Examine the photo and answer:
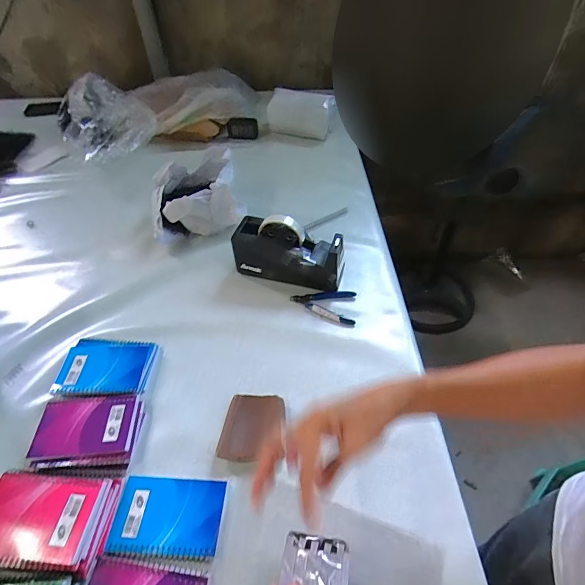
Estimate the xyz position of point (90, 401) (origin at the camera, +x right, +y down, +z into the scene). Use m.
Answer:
(-0.296, 0.159, 0.540)

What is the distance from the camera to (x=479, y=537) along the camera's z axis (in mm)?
1163

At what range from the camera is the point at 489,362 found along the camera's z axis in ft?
1.205

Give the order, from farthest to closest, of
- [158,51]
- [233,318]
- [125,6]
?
[158,51]
[125,6]
[233,318]

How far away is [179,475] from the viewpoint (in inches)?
19.17

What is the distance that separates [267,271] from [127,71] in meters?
1.264

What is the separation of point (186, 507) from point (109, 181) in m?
0.837

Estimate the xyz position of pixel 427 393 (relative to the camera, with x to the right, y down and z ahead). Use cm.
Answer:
(12.9, 9.7, 35.2)

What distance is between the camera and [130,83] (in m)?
1.493

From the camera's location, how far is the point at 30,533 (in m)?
0.421

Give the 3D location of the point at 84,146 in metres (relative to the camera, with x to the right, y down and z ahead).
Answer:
(-0.520, -0.365, 0.917)

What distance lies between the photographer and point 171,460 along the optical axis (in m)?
0.503

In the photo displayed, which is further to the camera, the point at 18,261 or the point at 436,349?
the point at 436,349

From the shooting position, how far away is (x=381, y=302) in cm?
66.8

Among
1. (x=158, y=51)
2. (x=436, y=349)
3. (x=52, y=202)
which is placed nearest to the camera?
(x=52, y=202)

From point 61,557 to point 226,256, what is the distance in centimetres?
51.6

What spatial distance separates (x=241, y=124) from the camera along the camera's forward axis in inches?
43.60

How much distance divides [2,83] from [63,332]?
1409 mm

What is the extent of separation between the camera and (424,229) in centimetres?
184.5

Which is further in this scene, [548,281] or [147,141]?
[548,281]

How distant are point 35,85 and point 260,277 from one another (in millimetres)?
1469

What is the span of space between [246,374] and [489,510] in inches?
42.59

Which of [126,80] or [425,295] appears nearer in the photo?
[126,80]
